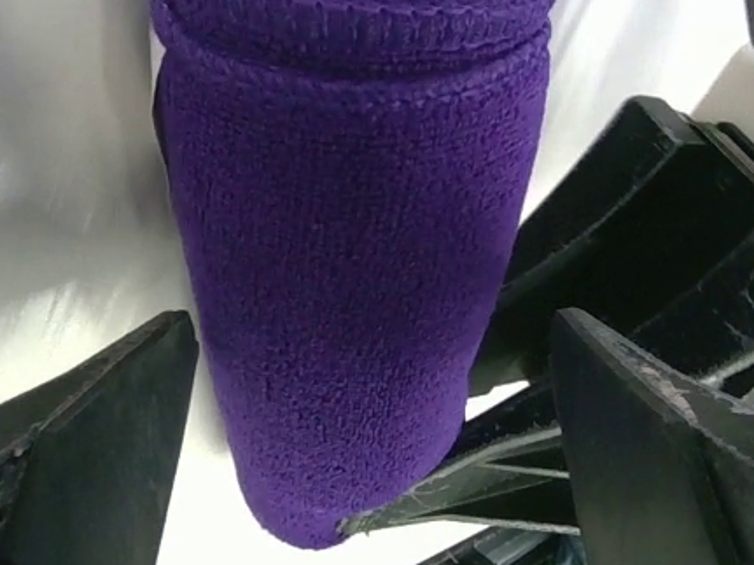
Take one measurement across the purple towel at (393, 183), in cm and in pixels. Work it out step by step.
Actual span ≈ 6.2 cm
Edge pixels: (166, 157), (522, 198)
Span in pixels = sqrt((522 - 166)^2 + (198 - 157)^2) = 358 px
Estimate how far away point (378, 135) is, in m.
0.11
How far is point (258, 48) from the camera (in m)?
0.11
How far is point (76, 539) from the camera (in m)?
0.09
